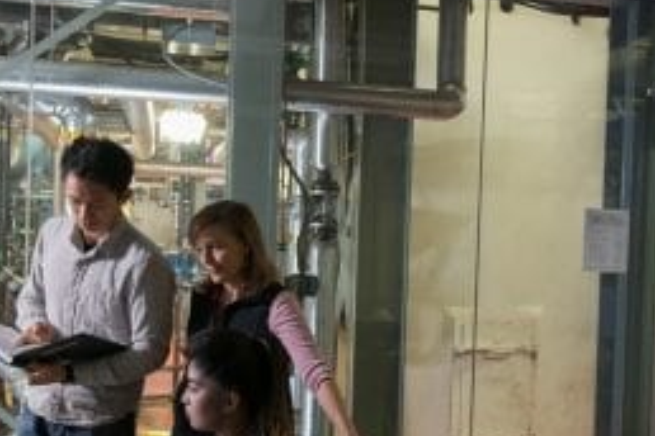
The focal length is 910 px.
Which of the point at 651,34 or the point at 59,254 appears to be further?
the point at 651,34

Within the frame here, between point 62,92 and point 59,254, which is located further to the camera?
point 62,92

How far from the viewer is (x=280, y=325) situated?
7.47ft

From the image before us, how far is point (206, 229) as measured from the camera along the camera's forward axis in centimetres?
231

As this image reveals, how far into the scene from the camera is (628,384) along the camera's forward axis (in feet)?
11.9

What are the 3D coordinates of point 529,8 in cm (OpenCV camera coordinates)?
(83, -85, 372)

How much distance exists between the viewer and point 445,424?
403 centimetres

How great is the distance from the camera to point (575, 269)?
12.3 ft

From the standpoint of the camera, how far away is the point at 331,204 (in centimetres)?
365

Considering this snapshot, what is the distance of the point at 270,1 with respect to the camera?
10.8 feet

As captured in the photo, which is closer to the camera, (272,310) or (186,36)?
(272,310)

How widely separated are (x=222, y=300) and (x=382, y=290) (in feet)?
4.65

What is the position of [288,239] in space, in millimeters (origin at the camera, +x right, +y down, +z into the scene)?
(-152, 87, 3581)

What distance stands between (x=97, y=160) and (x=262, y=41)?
1208mm

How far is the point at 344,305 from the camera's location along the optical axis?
12.1 ft

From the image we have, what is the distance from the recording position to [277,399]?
183 centimetres

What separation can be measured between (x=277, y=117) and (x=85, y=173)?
118cm

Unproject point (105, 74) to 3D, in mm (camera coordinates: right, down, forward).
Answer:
(-825, -532, 3455)

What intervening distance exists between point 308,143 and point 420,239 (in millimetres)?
686

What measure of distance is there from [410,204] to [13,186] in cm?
155

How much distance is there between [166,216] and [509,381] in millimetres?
1850
